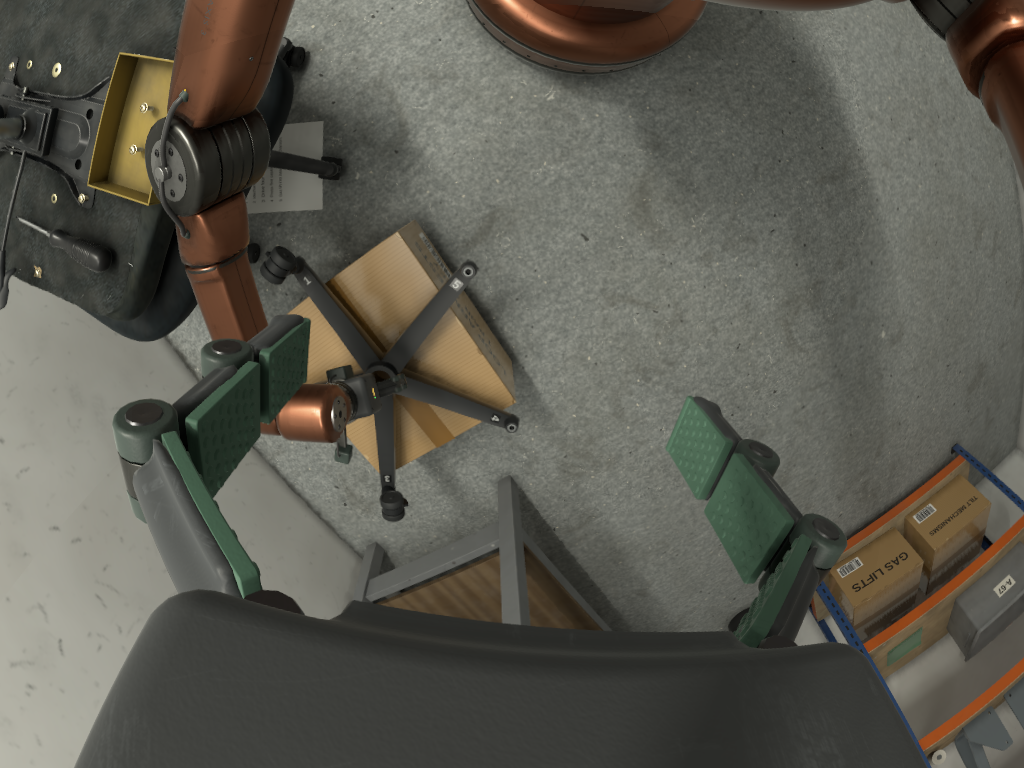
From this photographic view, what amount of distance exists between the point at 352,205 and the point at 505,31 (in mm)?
513

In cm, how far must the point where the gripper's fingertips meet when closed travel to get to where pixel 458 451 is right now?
116.1

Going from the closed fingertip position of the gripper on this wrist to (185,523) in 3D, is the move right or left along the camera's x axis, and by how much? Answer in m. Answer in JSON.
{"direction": "left", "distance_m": 0.052}

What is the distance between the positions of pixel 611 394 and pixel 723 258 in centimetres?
45.9

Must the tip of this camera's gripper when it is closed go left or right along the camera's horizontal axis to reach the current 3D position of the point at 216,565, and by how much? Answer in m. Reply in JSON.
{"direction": "left", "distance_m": 0.041}

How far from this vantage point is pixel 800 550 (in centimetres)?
9.8

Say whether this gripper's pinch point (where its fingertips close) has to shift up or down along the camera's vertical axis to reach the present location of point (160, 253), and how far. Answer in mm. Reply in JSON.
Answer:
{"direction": "up", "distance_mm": 179}

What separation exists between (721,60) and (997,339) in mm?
1605

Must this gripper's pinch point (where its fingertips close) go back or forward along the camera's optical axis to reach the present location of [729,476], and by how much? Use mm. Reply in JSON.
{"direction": "back", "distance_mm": 32}

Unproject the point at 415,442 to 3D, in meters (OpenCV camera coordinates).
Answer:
(-0.210, 0.127, 1.033)

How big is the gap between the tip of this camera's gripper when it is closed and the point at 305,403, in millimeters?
461

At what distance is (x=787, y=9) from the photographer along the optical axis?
22.7cm

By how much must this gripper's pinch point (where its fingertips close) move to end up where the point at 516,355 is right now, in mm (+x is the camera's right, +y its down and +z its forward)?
(15, -72, 1026)

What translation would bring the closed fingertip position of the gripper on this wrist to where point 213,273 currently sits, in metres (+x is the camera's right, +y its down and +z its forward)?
(-0.305, -0.116, 0.258)

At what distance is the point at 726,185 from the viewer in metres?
1.027

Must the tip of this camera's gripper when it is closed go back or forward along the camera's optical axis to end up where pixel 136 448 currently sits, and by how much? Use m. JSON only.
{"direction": "back", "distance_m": 0.092}

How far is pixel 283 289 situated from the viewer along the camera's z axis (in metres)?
1.091

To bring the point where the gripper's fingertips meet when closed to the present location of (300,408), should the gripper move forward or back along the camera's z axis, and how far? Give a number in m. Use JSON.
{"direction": "forward", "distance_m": 0.386}

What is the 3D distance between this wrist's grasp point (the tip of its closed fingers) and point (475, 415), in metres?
0.788

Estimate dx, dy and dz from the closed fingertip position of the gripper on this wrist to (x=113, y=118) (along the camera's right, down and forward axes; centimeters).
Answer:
(-48.6, -32.8, 21.8)
